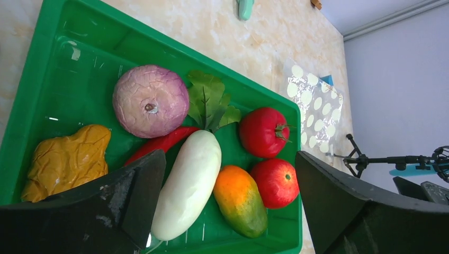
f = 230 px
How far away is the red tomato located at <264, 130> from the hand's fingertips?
18.8 centimetres
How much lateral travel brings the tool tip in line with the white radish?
4.4 centimetres left
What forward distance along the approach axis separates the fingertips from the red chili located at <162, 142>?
6.9 centimetres
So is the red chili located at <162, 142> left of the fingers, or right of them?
left
